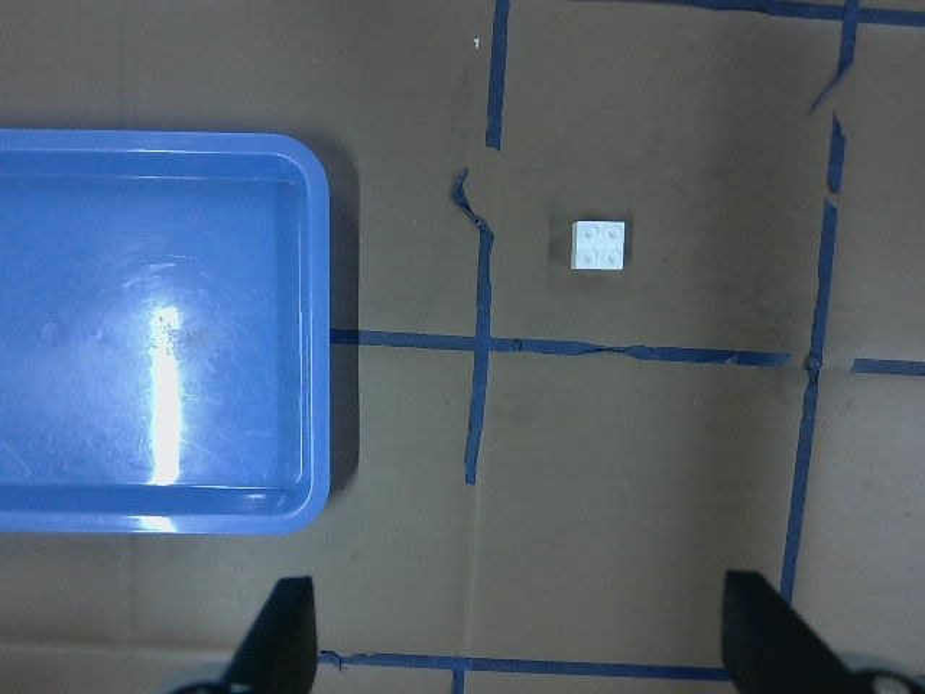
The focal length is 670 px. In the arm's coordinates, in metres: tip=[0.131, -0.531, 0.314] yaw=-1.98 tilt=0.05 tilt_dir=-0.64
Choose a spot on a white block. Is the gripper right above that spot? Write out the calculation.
White block: at (596, 242)
Going straight down, the gripper lands at: (479, 407)
Error right in the image ≈ 0.080 m
Error up in the image ≈ 0.113 m
Image right, in the arm's axes = (cos(yaw), sin(yaw)) = (cos(-1.98), sin(-1.98)) = (-0.398, -0.917)
Image up, in the arm's axes = (-sin(yaw), cos(yaw)) = (0.917, -0.398)
Move = error right * image right + error up * image up = 0.080 * (-0.398, -0.917) + 0.113 * (0.917, -0.398) = (0.072, -0.118) m
New position = tip + move = (0.131, -0.531) + (0.072, -0.118) = (0.203, -0.649) m
Length of the move = sqrt(0.072^2 + (-0.118)^2) = 0.138 m
Lined up (within 0.02 m)? 0.138 >= 0.02, so no
